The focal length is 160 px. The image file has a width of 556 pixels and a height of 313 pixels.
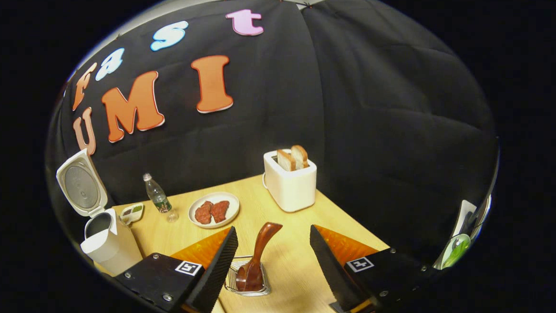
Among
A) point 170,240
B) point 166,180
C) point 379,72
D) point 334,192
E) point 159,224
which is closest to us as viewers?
point 170,240

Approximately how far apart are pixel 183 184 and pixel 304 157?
2.026ft

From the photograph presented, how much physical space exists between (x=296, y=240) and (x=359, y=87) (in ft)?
2.402

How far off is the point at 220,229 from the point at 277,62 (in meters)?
0.826

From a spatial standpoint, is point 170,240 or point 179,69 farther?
point 179,69

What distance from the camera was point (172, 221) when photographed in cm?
42.1

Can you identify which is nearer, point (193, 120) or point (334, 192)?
point (193, 120)

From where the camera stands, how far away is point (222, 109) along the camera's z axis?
0.617m

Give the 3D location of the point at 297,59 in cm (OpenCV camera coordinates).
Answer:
(10.8, -57.3, 64.7)

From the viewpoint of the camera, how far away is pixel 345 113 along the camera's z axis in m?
0.690

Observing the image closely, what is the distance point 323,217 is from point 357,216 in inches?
19.79

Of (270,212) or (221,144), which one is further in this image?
(221,144)

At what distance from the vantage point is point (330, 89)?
71.3 centimetres

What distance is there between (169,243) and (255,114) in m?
0.686

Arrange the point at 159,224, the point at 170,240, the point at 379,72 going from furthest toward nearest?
the point at 379,72
the point at 159,224
the point at 170,240

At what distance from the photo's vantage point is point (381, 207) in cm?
60.0

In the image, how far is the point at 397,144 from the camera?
0.508 meters

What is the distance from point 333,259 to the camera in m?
0.076

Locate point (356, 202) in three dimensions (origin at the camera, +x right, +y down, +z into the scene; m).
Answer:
(0.438, 0.280, 0.734)

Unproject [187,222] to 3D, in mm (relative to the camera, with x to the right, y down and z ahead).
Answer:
(-321, 266, 434)

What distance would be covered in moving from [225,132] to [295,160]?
15.00 inches

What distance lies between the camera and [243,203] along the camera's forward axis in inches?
20.62

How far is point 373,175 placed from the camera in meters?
0.628
